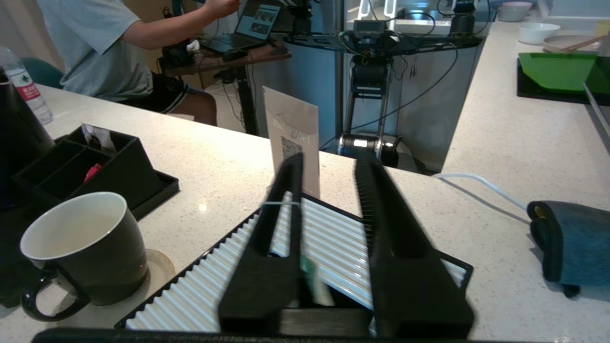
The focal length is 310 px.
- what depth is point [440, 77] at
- 1.290 meters.
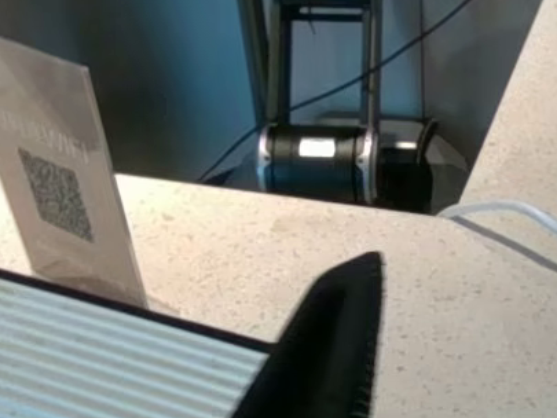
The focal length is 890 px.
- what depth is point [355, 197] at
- 1.270 meters.
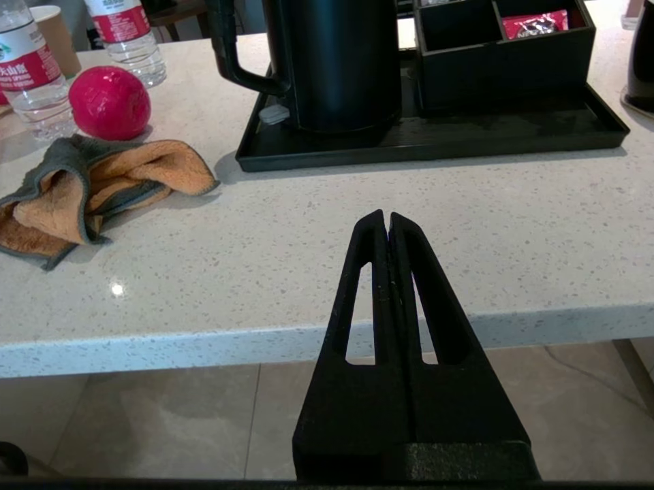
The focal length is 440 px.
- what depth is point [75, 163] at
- 0.370 meters.
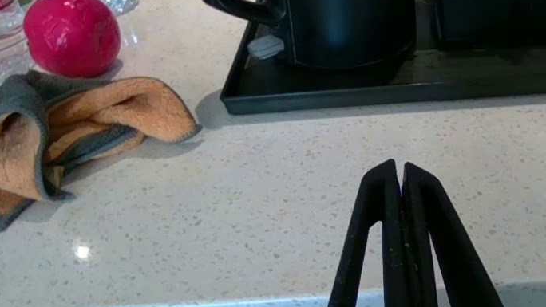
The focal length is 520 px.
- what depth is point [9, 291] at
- 0.339 meters.
